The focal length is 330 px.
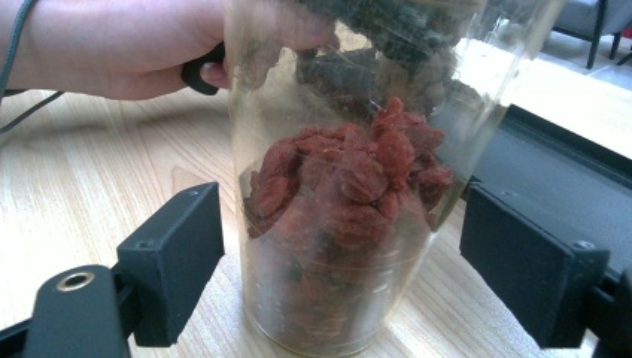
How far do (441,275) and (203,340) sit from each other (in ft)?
0.399

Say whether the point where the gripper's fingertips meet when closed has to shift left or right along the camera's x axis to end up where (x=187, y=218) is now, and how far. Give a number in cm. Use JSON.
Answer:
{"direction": "left", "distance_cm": 3.9}

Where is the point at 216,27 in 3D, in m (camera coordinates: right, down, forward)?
(-0.057, -0.088, 0.187)

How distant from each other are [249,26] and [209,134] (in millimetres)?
189

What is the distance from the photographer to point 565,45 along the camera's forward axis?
9.883ft

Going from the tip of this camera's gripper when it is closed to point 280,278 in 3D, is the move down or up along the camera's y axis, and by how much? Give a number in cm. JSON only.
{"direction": "down", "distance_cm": 2.8}

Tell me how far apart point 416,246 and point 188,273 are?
2.64 inches

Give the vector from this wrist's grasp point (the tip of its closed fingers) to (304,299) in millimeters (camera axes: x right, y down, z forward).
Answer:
(-13, 35, 1)

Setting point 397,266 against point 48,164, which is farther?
point 48,164

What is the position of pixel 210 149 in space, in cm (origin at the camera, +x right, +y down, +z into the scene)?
(-7.7, -2.1, 23.7)

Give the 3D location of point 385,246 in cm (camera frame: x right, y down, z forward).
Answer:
(2.1, 2.0, 9.6)

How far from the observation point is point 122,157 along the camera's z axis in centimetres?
22.0

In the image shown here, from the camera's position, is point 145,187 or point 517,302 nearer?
point 517,302

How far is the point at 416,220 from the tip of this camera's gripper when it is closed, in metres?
0.028

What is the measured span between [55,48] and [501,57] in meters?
0.241

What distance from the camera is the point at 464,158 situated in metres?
0.086

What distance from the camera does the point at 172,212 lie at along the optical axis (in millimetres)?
76

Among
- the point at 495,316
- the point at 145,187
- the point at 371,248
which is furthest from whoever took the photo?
the point at 145,187

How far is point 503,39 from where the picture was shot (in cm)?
6.7

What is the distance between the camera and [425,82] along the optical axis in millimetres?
71

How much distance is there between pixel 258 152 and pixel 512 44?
0.217ft

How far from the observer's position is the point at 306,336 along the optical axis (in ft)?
0.414

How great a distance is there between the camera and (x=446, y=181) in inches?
3.43

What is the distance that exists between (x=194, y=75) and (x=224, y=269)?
5.42 inches

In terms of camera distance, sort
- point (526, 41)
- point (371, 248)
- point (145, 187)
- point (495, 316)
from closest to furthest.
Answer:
point (526, 41), point (371, 248), point (495, 316), point (145, 187)

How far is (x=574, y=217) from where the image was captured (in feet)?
0.674
